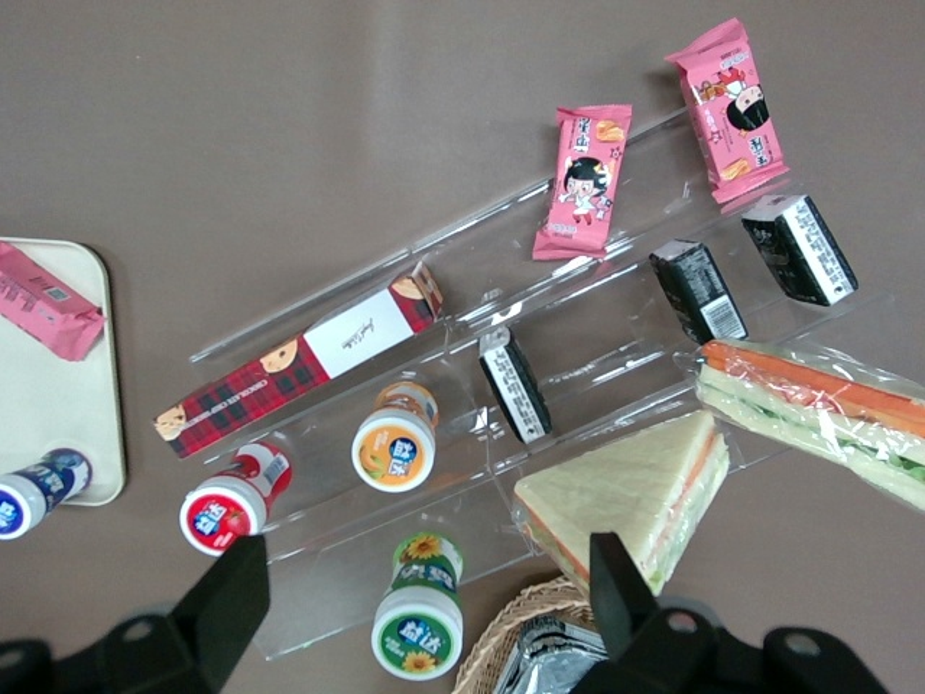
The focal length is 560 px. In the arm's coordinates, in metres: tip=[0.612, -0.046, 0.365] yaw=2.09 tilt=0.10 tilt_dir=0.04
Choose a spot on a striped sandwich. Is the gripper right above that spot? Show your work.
Striped sandwich: pixel (815, 414)
Where the gripper would land: (478, 318)
Offset right in the picture ≈ 0.198 m
Offset up in the picture ≈ -0.024 m
Picture right, in the arm's axes = (cos(yaw), sin(yaw)) = (cos(2.09), sin(2.09)) = (-0.496, 0.868)
Picture up, in the arm's axes = (-sin(yaw), cos(yaw)) = (-0.868, -0.496)
Move = offset right × picture right + offset up × picture up = 0.198 × (-0.496, 0.868) + (-0.024) × (-0.868, -0.496) = (-0.077, 0.184) m
Target = tip + move = (0.612, -0.046) + (-0.077, 0.184) = (0.535, 0.138) m
Length of the move = √((-0.077)² + 0.184²) = 0.199 m
Lined up (within 0.02 m)? 0.199 ≥ 0.02, so no
